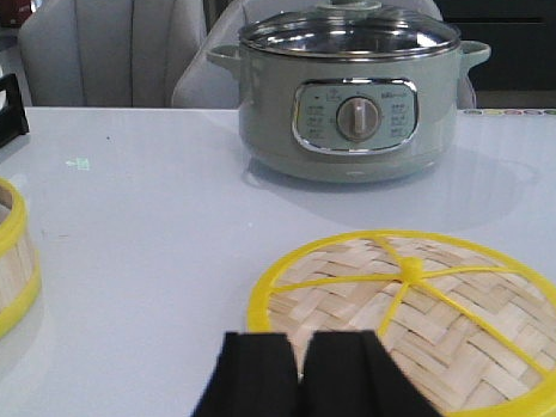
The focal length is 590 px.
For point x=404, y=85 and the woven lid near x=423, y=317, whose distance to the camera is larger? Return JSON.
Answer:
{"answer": "point x=404, y=85"}
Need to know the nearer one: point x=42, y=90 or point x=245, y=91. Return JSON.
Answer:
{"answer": "point x=245, y=91"}
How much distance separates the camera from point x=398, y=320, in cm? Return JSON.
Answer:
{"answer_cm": 35.7}
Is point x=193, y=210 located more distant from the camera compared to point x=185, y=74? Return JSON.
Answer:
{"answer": false}
